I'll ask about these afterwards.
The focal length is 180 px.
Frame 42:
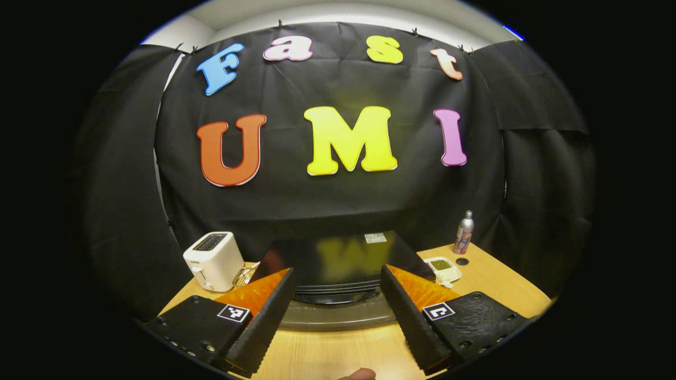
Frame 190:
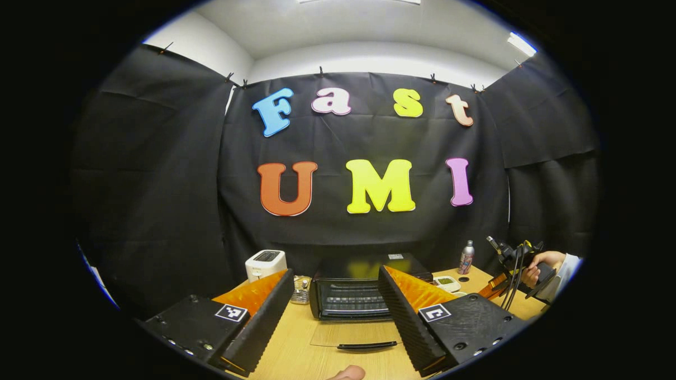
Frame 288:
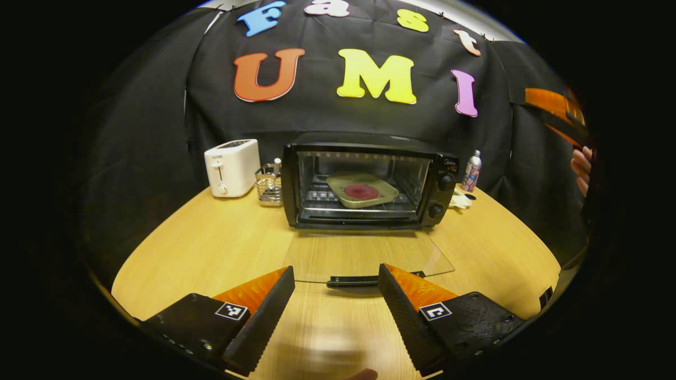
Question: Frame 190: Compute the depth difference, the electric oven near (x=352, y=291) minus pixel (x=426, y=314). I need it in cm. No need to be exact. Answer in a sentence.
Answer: The distance from the camera to the electric oven near (x=352, y=291) minus the distance to pixel (x=426, y=314) comes out to 46 centimetres.

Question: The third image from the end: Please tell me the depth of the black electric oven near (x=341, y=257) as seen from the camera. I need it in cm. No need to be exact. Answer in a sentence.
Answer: Measured from the camera, the black electric oven near (x=341, y=257) is 33 centimetres away.

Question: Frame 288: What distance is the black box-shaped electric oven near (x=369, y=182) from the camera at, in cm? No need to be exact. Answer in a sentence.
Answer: The camera sees the black box-shaped electric oven near (x=369, y=182) at a depth of 43 centimetres.

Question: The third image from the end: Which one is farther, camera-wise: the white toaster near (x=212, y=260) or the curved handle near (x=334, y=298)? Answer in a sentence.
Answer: For the white toaster near (x=212, y=260) versus the curved handle near (x=334, y=298), the deeper object is the white toaster.

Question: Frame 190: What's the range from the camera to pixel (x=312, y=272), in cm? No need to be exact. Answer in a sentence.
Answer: Pixel (x=312, y=272) lies at roughly 79 centimetres from the camera.

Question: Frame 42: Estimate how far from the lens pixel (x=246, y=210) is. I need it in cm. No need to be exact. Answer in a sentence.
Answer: Along the camera's viewing axis, pixel (x=246, y=210) is 61 centimetres out.

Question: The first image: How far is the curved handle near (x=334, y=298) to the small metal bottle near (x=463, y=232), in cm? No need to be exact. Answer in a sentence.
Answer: A straight line from the curved handle near (x=334, y=298) to the small metal bottle near (x=463, y=232) would be 56 centimetres long.

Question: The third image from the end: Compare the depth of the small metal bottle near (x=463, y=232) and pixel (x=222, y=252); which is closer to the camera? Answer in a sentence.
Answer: Between the small metal bottle near (x=463, y=232) and pixel (x=222, y=252), the lens is nearest to pixel (x=222, y=252).

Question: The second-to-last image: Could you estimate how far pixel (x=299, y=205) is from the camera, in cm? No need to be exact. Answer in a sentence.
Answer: Along the camera's viewing axis, pixel (x=299, y=205) is 84 centimetres out.

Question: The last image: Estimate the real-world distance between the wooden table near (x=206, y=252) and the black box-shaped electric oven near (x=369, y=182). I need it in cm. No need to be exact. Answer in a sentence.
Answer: Taking depth into account, the wooden table near (x=206, y=252) and the black box-shaped electric oven near (x=369, y=182) are 40 centimetres apart.

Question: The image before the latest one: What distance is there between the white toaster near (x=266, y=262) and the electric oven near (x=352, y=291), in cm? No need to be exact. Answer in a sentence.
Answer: Measured in 3D, the distance from the white toaster near (x=266, y=262) to the electric oven near (x=352, y=291) is 32 centimetres.

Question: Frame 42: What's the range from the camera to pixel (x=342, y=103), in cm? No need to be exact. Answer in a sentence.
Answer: The distance from the camera to pixel (x=342, y=103) is 63 centimetres.

